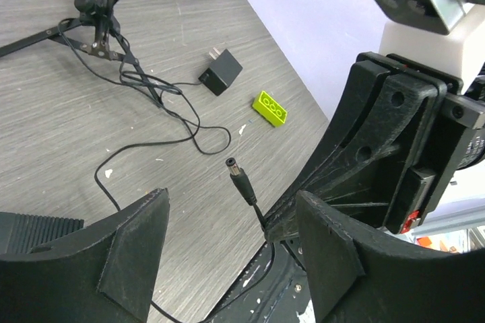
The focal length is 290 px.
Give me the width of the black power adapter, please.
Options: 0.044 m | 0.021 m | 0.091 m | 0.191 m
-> 0.044 m
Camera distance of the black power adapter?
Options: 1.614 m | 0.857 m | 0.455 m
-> 0.455 m
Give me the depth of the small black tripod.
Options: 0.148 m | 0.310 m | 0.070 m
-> 0.310 m
